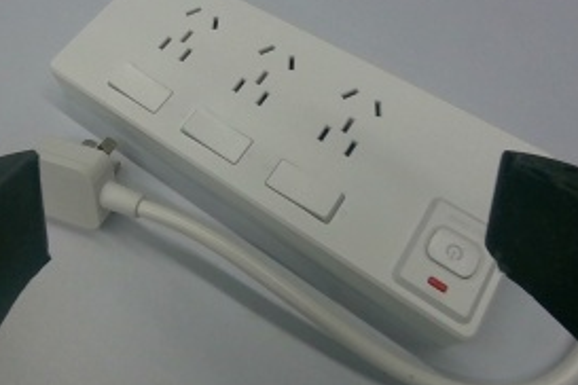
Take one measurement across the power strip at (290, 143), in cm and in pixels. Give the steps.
Physical span ≈ 9.3 cm
Edges: (246, 231), (338, 50)
Span in pixels = √((338 − 246)² + (231 − 50)²) = 203 px
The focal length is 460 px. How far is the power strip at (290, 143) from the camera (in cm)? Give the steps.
Depth = focal length × physical span ÷ span in pixels = 460 × 9.3 ÷ 203 = 21.1 cm
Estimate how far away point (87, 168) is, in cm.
18.5
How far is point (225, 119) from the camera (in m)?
0.20
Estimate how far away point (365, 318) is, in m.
0.18
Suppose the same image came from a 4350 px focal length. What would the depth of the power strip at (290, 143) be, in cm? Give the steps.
Depth = focal length × physical span ÷ span in pixels = 4350 × 9.3 ÷ 203 = 199.3 cm
